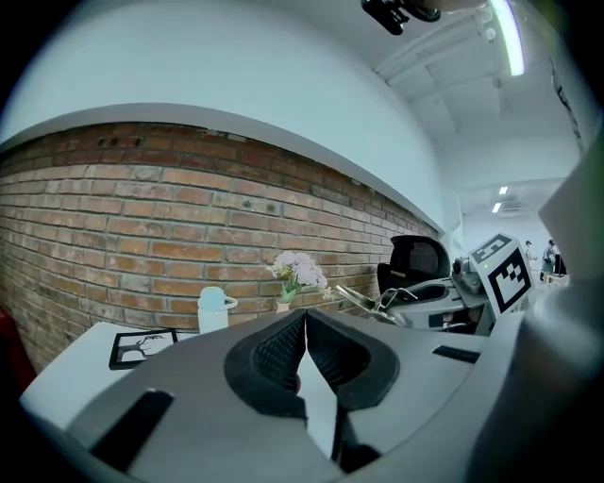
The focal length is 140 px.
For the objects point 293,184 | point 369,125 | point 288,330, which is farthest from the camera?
point 369,125

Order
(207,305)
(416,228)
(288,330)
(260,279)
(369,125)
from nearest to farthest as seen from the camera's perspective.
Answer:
1. (288,330)
2. (207,305)
3. (260,279)
4. (369,125)
5. (416,228)

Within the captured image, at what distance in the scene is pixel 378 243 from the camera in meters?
0.813

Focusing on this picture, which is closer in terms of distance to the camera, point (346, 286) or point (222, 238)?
point (222, 238)

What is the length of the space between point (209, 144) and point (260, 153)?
0.596 feet

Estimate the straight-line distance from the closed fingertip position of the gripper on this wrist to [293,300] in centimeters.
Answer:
45.8

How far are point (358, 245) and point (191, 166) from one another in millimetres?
782

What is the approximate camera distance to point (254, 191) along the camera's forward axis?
1.506 ft

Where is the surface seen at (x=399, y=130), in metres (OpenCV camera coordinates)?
(0.721, -0.821, 0.784)

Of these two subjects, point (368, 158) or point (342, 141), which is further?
point (368, 158)

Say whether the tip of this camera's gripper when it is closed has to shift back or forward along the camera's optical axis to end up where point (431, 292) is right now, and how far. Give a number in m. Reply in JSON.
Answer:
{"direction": "forward", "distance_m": 0.051}

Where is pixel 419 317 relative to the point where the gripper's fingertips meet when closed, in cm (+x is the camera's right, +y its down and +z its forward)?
(12.7, 3.7, 1.6)

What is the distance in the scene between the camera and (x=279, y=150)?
49.9cm

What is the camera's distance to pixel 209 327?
0.297m

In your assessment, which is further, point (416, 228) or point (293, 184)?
point (416, 228)

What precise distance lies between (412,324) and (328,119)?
645mm

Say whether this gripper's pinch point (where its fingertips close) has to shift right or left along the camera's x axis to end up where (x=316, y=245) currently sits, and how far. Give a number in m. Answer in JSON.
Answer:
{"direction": "right", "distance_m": 0.047}

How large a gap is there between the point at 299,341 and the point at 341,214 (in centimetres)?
62.6

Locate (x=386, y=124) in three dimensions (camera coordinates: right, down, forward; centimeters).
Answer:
(52.7, -73.2, 67.8)

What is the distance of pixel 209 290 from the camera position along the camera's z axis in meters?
0.323

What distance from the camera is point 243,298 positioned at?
438 millimetres

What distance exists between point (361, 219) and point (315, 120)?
52.1 centimetres

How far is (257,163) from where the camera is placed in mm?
459

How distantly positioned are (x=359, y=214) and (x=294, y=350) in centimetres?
73.7

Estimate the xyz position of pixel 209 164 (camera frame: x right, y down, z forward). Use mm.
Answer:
(-305, -246, 381)

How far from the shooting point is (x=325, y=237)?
0.606 meters

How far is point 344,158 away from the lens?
19.10 inches
